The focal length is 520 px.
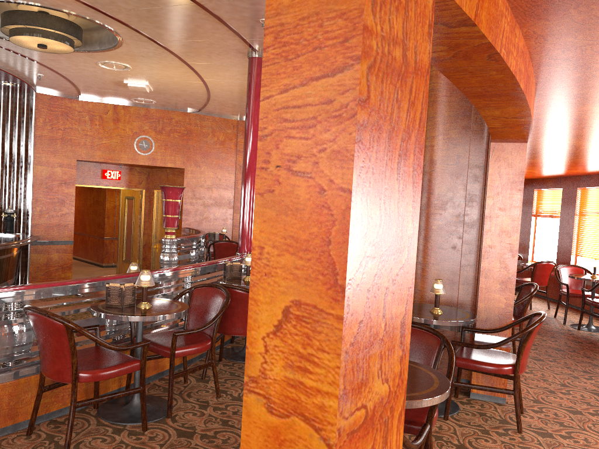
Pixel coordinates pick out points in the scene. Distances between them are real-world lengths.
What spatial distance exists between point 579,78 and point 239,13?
10.2 ft

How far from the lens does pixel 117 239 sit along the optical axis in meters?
13.0

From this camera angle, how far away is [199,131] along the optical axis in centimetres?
1045

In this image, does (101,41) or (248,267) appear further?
(101,41)

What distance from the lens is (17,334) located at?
10.3ft

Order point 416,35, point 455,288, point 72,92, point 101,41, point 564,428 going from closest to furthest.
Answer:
point 416,35 → point 564,428 → point 455,288 → point 101,41 → point 72,92

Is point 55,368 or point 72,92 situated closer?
point 55,368

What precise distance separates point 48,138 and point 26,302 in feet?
20.1

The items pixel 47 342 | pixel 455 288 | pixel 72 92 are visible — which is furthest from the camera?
pixel 72 92

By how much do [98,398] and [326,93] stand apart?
261 cm

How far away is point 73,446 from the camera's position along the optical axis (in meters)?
3.00

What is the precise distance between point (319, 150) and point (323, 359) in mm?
441

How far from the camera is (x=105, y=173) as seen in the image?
34.5ft

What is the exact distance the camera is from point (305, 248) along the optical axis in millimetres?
1121

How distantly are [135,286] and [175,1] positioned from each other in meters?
2.65

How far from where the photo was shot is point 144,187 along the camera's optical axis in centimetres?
1124

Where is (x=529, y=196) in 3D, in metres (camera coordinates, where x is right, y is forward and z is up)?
(4.56, 10.28, 0.69)

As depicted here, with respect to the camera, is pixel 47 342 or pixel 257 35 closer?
pixel 47 342

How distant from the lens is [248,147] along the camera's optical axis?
6.07 m

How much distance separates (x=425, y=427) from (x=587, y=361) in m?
4.25

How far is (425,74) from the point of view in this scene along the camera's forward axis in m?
1.29

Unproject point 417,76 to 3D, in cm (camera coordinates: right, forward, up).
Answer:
(29, 125, 37)

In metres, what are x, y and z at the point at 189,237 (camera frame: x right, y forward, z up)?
(-1.71, 8.04, -0.09)
